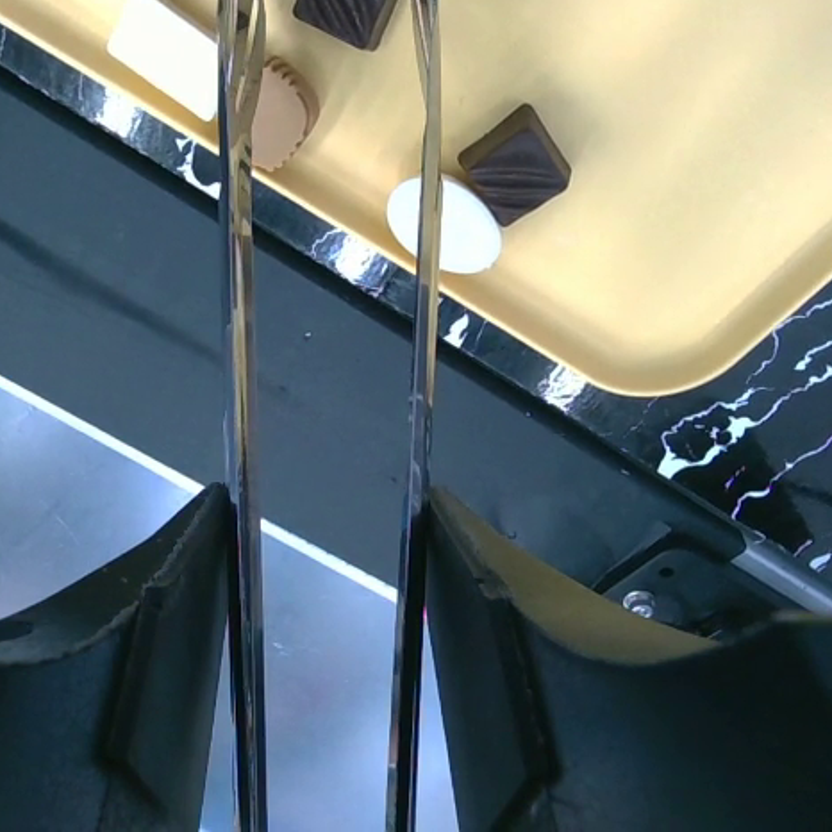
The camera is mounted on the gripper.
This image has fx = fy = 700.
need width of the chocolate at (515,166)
around 1.0 inches

